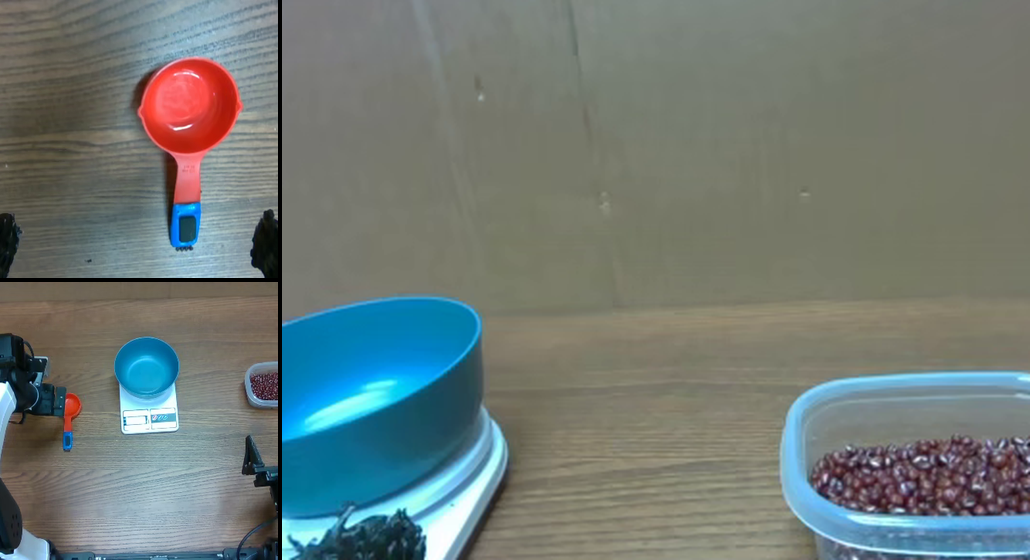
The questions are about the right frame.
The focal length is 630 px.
Question: Does reaching the beans @ (x=947, y=480) mean moving the hand left or right?
Answer: right

Question: tcp to the beans @ (x=947, y=480) along the approach axis, how far
[centimetres]
Answer: 17.2 cm

Question: Estimate the distance between the fingertips and the white scale @ (x=460, y=497). [centimetres]
Answer: 31.6 cm

